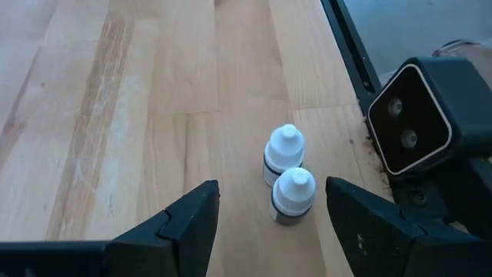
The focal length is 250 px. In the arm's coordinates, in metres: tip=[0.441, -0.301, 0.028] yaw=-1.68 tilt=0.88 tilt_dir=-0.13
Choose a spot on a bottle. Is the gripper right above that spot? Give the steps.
Bottle: at (284, 148)
Spot straight below the gripper: (271, 184)
Gap right in the picture: about 0.004 m
Gap up in the picture: about 0.009 m
Picture right, in the arm's axes = (cos(yaw), sin(yaw)) = (cos(-1.68), sin(-1.68)) = (-0.109, -0.994)
Picture up, in the arm's axes = (-sin(yaw), cos(yaw)) = (0.994, -0.109)
Move = gap right * picture right + gap up * picture up = 0.004 * (-0.109, -0.994) + 0.009 * (0.994, -0.109) = (0.009, -0.005) m
Target = tip + move = (0.441, -0.301) + (0.009, -0.005) = (0.450, -0.306) m
Distance to move = sqrt(0.009^2 + (-0.005)^2) = 0.010 m
Lined up (within 0.02 m)? 0.010 < 0.02, so yes
